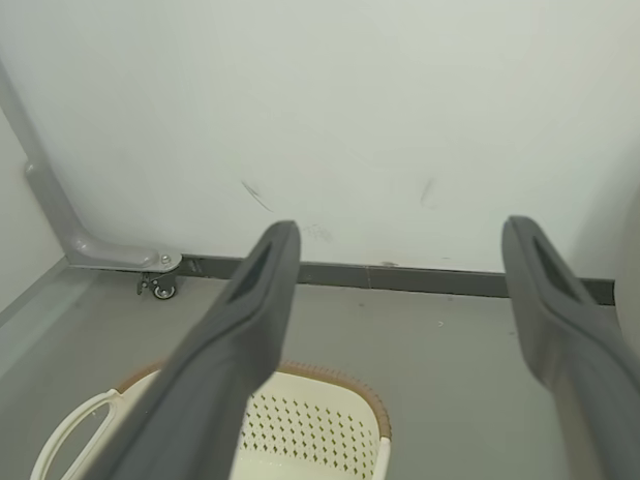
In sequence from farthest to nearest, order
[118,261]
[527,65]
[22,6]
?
[118,261] → [22,6] → [527,65]

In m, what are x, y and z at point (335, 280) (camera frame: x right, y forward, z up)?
(0.024, 0.777, -0.062)

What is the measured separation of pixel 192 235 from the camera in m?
0.815

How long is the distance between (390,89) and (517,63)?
0.456ft

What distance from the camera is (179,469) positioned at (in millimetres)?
65

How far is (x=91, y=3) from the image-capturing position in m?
0.616

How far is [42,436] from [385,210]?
1.685 feet

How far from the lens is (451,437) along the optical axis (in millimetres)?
567

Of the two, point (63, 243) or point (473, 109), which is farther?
point (63, 243)

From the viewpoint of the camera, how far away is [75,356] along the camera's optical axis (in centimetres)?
77.4

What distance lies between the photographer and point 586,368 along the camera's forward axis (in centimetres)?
7.2

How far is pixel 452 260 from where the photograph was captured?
69.0 centimetres

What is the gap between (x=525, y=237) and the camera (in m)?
0.096

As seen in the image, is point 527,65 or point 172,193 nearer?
point 527,65

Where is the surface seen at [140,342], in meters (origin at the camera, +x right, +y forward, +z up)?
(-0.257, 0.772, -0.148)

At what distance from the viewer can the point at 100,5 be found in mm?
614

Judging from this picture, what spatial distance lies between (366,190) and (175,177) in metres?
0.280

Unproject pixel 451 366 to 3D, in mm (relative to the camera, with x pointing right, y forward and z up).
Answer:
(165, 638, -160)

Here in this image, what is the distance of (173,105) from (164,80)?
0.110 feet

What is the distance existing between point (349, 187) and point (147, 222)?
1.145 ft

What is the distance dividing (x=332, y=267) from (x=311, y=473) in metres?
0.293

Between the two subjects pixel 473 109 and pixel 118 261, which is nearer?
pixel 473 109

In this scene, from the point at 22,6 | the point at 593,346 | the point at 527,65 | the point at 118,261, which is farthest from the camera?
the point at 118,261
